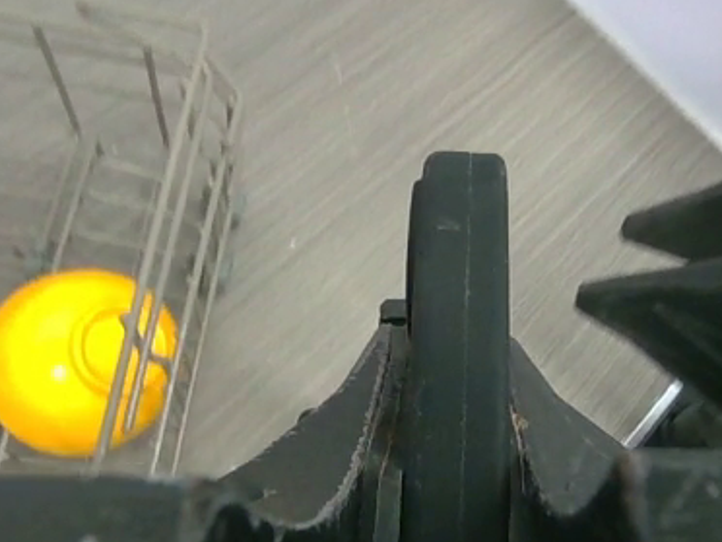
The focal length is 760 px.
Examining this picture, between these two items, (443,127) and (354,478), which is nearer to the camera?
(354,478)

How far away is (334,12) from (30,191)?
0.288 m

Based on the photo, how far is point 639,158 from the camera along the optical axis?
66.7 centimetres

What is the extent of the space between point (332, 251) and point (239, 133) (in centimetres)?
12.0

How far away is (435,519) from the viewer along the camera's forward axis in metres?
0.089

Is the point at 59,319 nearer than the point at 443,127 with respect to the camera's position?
Yes

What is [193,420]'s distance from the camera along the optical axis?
0.546 meters

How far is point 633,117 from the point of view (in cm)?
68.1

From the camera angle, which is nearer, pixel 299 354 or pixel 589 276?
pixel 299 354

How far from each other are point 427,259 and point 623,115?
637mm

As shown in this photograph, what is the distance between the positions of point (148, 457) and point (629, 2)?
1.902 ft

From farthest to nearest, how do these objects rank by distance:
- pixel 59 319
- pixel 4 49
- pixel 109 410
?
pixel 4 49 → pixel 59 319 → pixel 109 410

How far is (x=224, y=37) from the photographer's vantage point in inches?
25.59

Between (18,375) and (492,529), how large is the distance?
1.312ft

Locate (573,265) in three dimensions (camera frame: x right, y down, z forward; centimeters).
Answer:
(17.8, -0.5, 62.2)

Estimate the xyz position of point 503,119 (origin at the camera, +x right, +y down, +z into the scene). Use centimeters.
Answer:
(12.6, -13.4, 66.1)

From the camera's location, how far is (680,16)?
672 mm

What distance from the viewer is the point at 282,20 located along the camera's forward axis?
2.176ft

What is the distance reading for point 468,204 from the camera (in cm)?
11.0

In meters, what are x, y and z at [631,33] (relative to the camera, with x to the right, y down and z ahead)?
(0.262, -0.230, 0.706)

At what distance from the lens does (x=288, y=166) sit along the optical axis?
61.8cm

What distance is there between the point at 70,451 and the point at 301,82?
34.0 centimetres

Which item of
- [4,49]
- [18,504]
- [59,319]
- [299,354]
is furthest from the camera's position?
[4,49]
